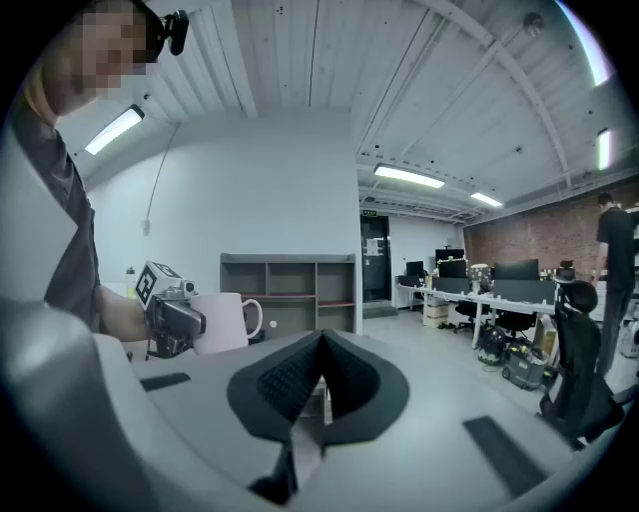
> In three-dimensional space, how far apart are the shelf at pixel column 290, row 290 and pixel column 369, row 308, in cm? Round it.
340 centimetres.
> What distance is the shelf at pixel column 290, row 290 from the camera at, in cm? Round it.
103 centimetres.
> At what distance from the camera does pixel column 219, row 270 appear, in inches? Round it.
40 inches.
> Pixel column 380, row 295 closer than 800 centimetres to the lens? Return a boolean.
True
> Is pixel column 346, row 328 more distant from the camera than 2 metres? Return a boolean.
False
